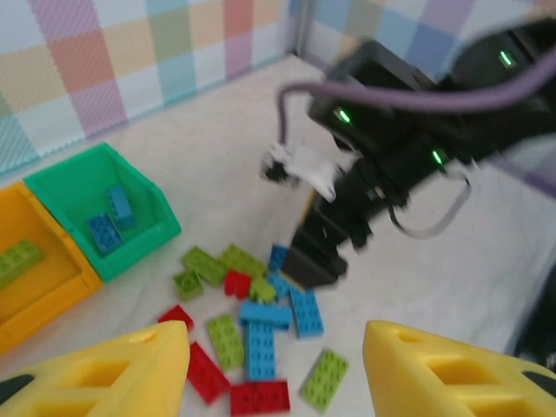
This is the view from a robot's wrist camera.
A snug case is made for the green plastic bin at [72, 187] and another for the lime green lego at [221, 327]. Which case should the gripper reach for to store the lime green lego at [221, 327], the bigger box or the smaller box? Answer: the smaller box
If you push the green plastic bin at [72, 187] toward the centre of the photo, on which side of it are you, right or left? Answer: left
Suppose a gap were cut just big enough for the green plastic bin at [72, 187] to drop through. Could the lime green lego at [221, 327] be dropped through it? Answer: yes
